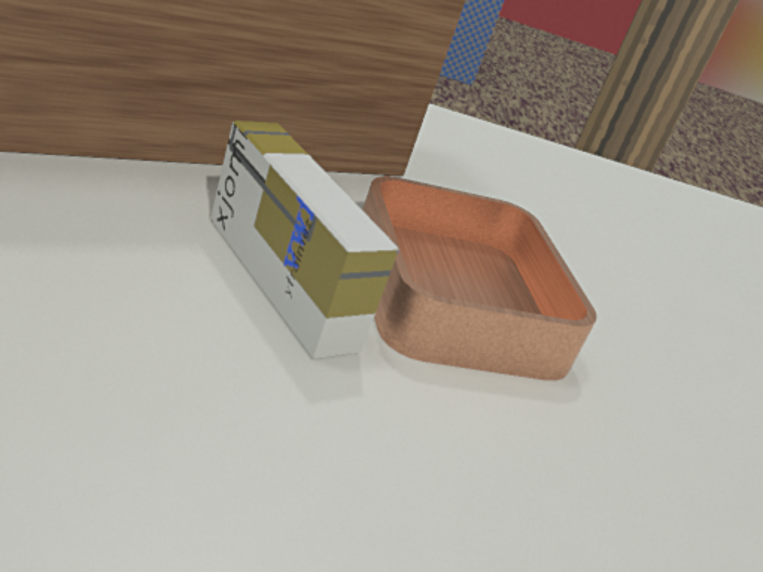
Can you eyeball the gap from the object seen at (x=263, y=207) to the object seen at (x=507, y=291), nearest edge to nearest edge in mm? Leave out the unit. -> 10
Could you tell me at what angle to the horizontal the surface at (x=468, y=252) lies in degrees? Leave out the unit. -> 0
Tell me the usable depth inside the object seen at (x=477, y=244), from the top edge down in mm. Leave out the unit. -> 16
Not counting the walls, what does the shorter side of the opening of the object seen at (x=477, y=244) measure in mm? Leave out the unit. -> 52
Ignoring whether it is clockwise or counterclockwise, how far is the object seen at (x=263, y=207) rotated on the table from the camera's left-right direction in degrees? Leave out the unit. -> 58
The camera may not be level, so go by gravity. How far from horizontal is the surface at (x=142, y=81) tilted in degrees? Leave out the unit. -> 90
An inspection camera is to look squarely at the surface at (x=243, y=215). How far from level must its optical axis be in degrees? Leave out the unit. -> 0
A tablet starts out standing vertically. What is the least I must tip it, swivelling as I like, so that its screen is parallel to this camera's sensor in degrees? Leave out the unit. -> 30
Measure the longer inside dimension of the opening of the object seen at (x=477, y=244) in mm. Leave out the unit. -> 65
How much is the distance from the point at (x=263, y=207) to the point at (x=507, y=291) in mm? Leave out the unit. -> 84
